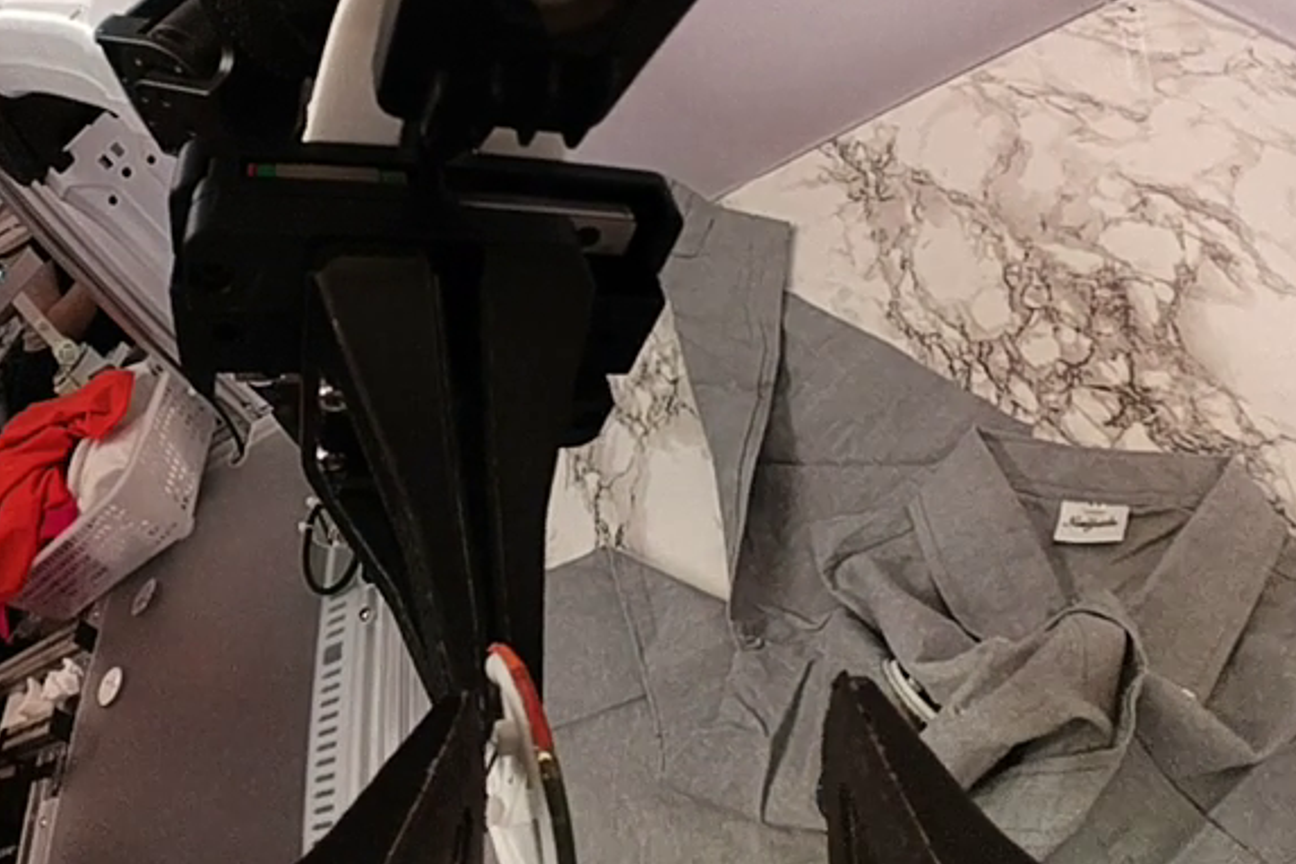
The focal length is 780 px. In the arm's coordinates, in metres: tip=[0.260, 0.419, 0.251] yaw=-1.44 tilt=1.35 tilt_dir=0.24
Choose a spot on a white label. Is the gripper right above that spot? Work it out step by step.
White label: pixel (1086, 521)
Where the gripper would land: below the picture
Error right in the picture ≈ 0.109 m
Error up in the picture ≈ 0.136 m
Picture right, in the arm's axes = (cos(yaw), sin(yaw)) = (cos(-1.44), sin(-1.44)) = (0.130, -0.991)
Picture up, in the arm's axes = (-sin(yaw), cos(yaw)) = (0.991, 0.130)
Move = error right * picture right + error up * picture up = 0.109 * (0.130, -0.991) + 0.136 * (0.991, 0.130) = (0.149, -0.090) m
New position = tip + move = (0.260, 0.419) + (0.149, -0.090) = (0.409, 0.329) m
Length of the move = sqrt(0.149^2 + (-0.090)^2) = 0.174 m
Lined up (within 0.02 m)? 0.174 >= 0.02, so no
